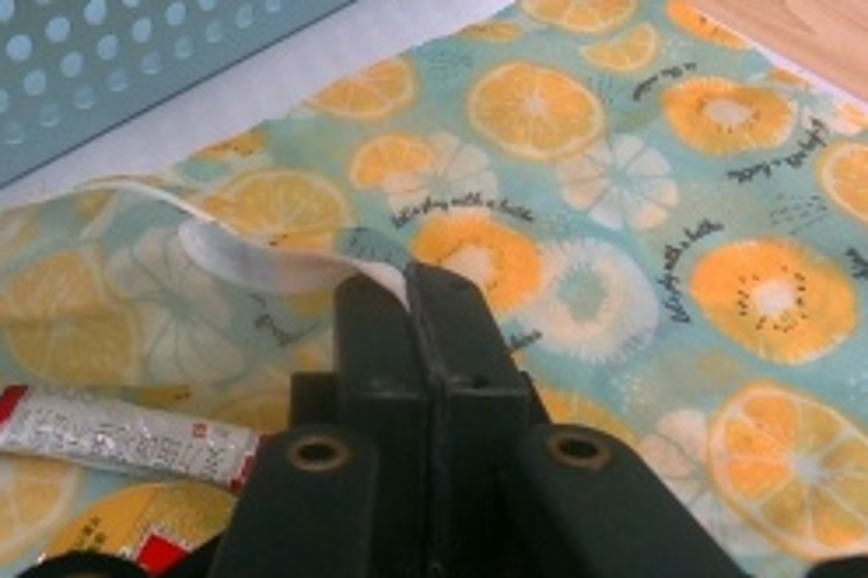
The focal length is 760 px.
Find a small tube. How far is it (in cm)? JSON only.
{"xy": [117, 436], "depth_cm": 21.0}
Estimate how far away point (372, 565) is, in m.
0.064
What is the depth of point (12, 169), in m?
0.288
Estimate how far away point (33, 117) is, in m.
0.278
